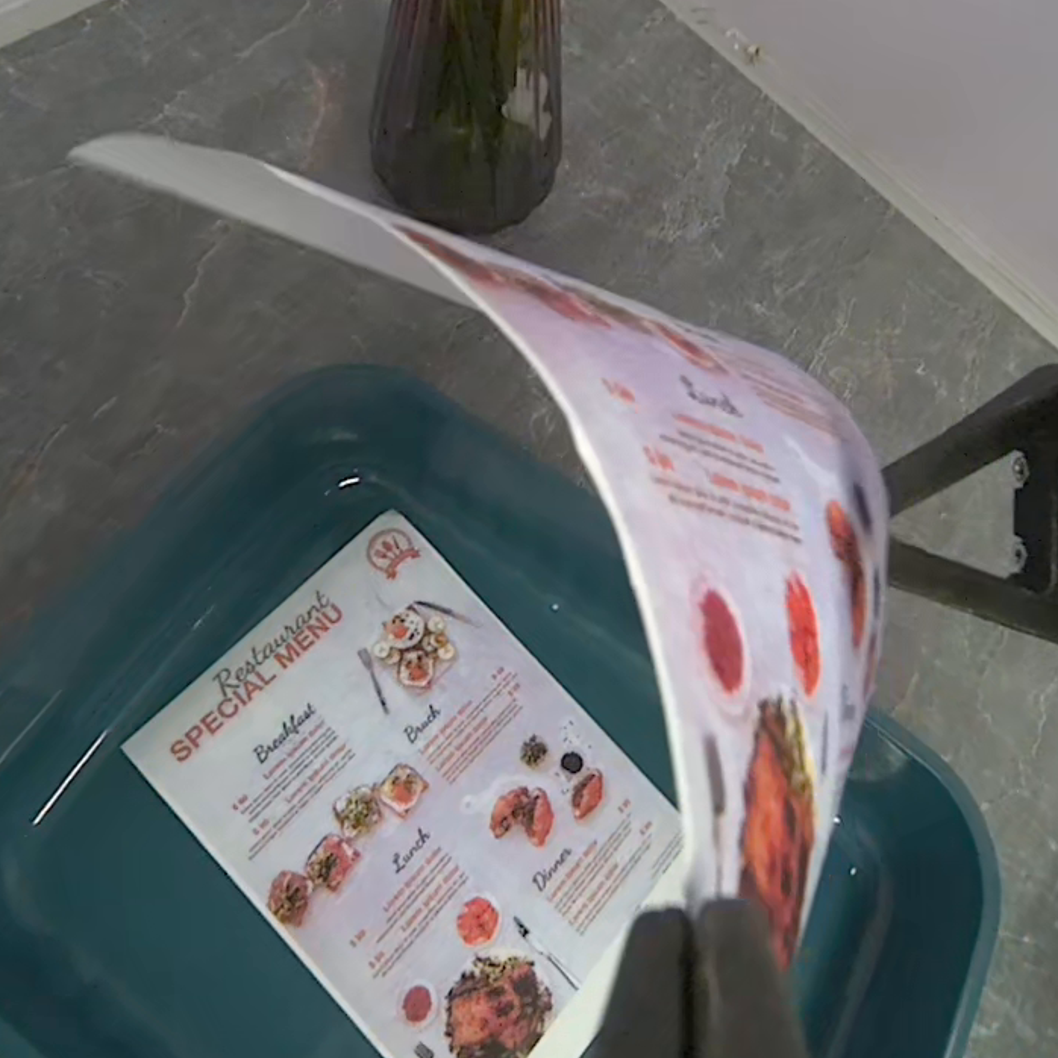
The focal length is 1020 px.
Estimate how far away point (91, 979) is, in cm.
37.4
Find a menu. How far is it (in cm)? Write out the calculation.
Pixel: (381, 764)
Opposite edges: (253, 631), (580, 990)
Apparent span = sqrt((580 - 253)^2 + (990 - 631)^2) = 486 px
True span: about 19.4 cm
Depth = focal length * true span / apparent span = 1020 * 19.4 / 486 = 40.7 cm
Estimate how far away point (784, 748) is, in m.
0.126
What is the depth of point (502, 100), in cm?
50.9
